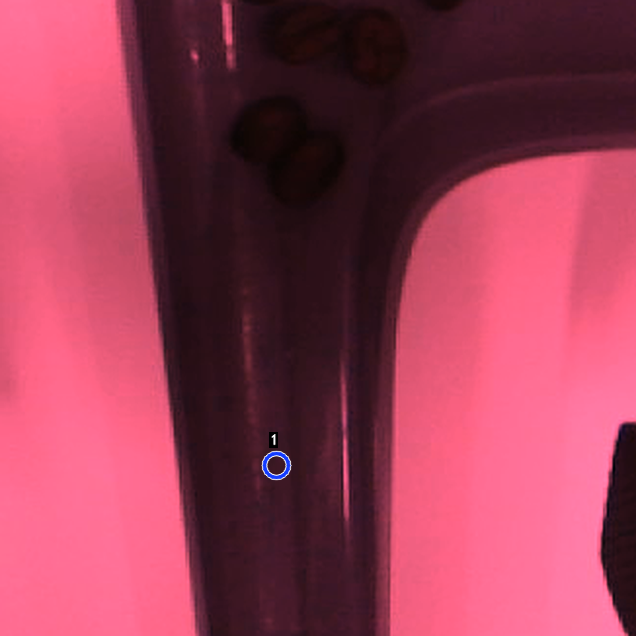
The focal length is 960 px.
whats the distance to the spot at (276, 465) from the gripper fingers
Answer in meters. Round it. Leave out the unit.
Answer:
0.05
